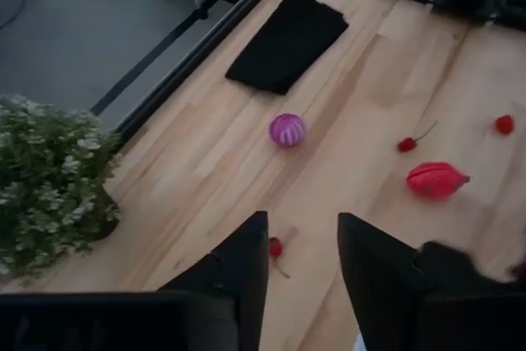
Direction check: does moving the ball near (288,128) to the small red cherry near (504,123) mean going left or right in the image?
Right

Would a 0.9 in gap between the fingers be wide enough for the ball? Return a boolean.
False

